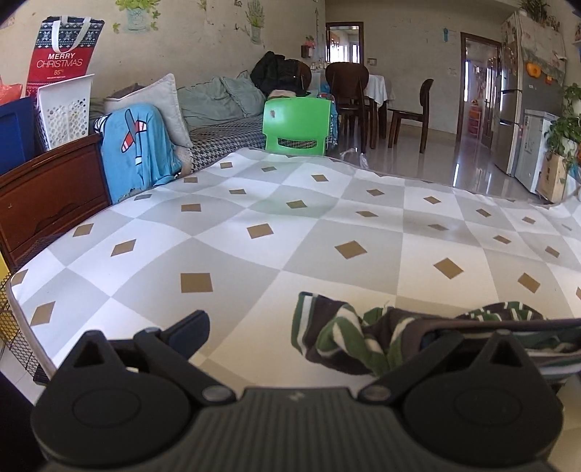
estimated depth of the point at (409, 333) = 10.8 cm
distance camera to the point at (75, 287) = 30.2 cm
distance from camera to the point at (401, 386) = 6.2 cm
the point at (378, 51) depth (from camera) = 349.1 cm
